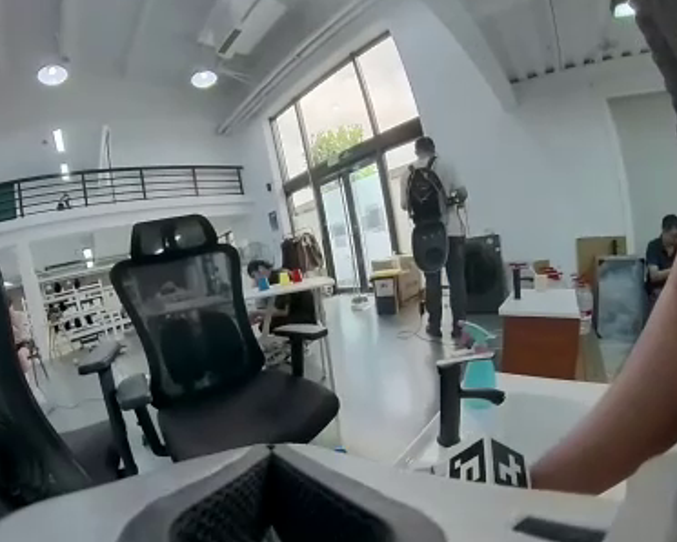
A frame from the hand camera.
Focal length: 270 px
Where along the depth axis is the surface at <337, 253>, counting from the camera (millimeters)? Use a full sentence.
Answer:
Looking through the camera, the surface at <337, 253> is about 5786 millimeters away.
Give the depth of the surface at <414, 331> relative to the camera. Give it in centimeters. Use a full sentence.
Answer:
From the viewpoint of this photo, the surface at <414, 331> is 298.4 centimeters away.
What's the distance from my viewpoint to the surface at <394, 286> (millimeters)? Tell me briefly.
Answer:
The surface at <394, 286> is at a depth of 3814 millimeters.
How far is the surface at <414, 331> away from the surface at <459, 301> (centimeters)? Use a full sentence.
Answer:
The surface at <414, 331> and the surface at <459, 301> sit about 56.9 centimeters from each other.
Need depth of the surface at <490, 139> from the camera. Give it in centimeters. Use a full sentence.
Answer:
Along the camera's viewing axis, the surface at <490, 139> is 348.4 centimeters out.
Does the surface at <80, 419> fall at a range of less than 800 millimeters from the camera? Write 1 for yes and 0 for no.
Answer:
0
